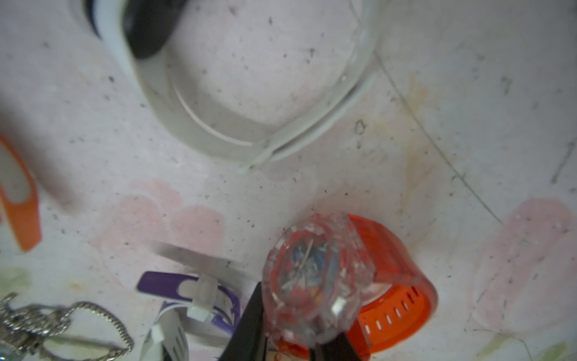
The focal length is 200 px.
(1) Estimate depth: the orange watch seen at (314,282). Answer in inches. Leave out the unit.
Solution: 2.6
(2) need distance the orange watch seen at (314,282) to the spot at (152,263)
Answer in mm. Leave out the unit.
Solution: 77
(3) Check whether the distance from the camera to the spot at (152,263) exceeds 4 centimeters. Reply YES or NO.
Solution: YES.
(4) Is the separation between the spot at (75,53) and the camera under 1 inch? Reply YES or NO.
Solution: NO.
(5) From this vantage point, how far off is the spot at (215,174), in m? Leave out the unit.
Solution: 0.078
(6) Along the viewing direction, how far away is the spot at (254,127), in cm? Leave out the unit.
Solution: 7.1
